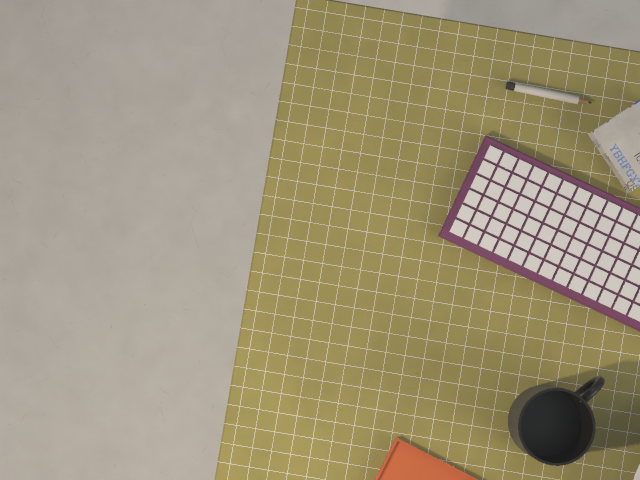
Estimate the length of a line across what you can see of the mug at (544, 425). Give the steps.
Physical size ~ 10.2 cm
Edge pixels: (509, 431), (594, 418)
Size in the image = sqrt((594 - 509)**2 + (431 - 418)**2) = 86 px
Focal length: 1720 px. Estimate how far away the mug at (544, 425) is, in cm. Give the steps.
Depth = focal length * physical size / size in the image = 1720 * 10.2 / 86 = 204.0 cm
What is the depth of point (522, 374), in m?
2.00
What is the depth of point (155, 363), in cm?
264.6
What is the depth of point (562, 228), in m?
2.00
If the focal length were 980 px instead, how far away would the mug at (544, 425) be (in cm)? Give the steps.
Depth = focal length * physical size / size in the image = 980 * 10.2 / 86 = 116.2 cm
